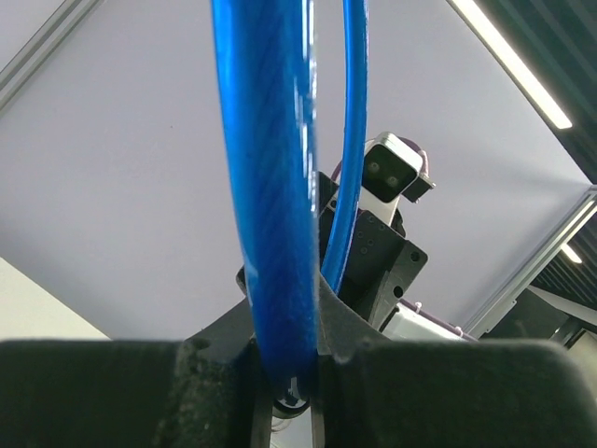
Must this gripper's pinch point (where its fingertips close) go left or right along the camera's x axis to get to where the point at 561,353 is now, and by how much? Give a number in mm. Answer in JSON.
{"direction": "right", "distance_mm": 28}

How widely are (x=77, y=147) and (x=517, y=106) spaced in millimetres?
908

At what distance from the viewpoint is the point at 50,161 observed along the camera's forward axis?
2.238 feet

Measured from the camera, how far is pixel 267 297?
0.069 meters

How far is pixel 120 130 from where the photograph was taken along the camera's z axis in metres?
0.694

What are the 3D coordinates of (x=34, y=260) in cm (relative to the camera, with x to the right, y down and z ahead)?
(-51.9, 6.2, 69.8)

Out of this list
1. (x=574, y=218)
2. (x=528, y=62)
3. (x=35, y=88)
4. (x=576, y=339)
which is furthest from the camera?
(x=576, y=339)

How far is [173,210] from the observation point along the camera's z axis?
727mm

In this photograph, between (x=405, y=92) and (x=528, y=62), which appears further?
(x=528, y=62)

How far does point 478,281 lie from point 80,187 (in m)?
0.870

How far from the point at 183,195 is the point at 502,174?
68.8 cm

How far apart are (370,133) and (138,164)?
18.43 inches

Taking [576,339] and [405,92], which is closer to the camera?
[405,92]

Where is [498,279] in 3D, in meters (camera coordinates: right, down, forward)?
(0.459, 0.118, 0.838)

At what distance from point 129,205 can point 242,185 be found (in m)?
0.735

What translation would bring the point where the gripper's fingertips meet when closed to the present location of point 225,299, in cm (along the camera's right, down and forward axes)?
(-15.7, 12.9, 61.5)

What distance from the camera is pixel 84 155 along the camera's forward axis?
27.16 inches

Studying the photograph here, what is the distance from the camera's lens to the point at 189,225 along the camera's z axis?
2.411 feet

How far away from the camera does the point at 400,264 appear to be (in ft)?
0.864

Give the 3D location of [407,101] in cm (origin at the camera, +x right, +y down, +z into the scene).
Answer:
(21.8, -26.3, 74.3)

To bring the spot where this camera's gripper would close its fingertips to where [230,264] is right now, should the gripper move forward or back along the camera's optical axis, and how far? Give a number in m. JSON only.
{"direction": "forward", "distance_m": 0.608}

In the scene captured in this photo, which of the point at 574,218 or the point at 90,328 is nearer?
the point at 90,328

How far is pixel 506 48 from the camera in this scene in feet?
7.450

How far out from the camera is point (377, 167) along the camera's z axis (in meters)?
0.286

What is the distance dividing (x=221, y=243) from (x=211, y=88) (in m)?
0.308

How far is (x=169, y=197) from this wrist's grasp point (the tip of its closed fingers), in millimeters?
635

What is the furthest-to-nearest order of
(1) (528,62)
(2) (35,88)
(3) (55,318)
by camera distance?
(1) (528,62), (2) (35,88), (3) (55,318)
